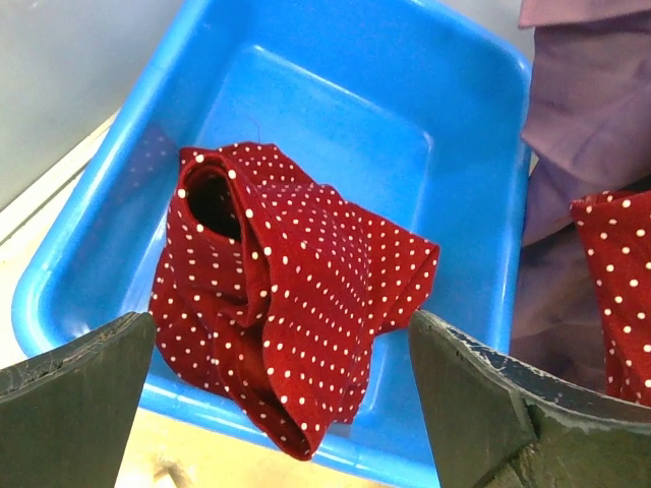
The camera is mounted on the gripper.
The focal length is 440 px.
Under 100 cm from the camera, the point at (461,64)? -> yes
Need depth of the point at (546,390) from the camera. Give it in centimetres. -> about 8.1 cm
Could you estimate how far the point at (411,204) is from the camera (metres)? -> about 0.480 m
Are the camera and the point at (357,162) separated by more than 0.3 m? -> yes
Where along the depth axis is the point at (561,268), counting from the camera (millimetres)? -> about 340 mm
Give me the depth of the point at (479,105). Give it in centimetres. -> about 45.1 cm
